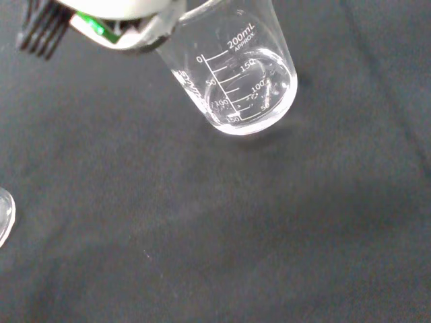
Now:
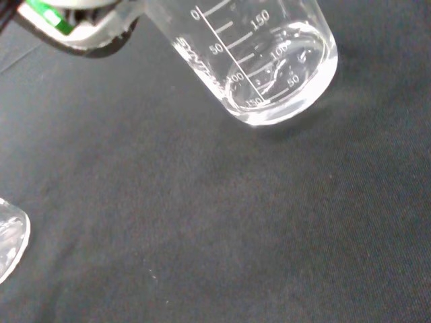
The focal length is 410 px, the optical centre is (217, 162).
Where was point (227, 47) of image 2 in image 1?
[219, 82]
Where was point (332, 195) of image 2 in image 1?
[291, 199]
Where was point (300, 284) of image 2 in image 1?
[268, 265]
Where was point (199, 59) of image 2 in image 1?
[194, 86]
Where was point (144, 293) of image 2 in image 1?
[140, 269]
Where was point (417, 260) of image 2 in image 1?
[348, 251]
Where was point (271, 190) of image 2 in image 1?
[244, 191]
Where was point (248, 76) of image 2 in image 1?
[232, 102]
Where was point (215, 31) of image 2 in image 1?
[213, 72]
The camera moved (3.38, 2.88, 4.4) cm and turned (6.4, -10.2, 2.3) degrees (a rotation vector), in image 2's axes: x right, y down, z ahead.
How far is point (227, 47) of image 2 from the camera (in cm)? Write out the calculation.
Match in image 1: (219, 82)
Lens distortion: small
Without the rotation = (219, 82) rotated by (-6.4, 10.2, -2.3) degrees = (290, 126)
Shift in y = 126 - 47 = 79 px
Pixels from centre = 126 - 162 = -36 px
Depth = (focal length * move down - pixels from centre * move ahead) / shift = (410 * 2.88 - (-36) * 4.4) / 79 = (1180.8 - (-158.4)) / 79 = 1339.2 / 79 = 17.0 cm
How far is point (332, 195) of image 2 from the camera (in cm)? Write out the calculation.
Match in image 1: (291, 199)
Lens distortion: small
Without the rotation = (291, 199) rotated by (-6.4, 10.2, -2.3) degrees = (374, 244)
Shift in y = 244 - 195 = 49 px
Pixels from centre = 244 - 162 = 82 px
Depth = (focal length * move down - pixels from centre * move ahead) / shift = (410 * 2.88 - 82 * 4.4) / 49 = (1180.8 - 360.8) / 49 = 820 / 49 = 16.7 cm
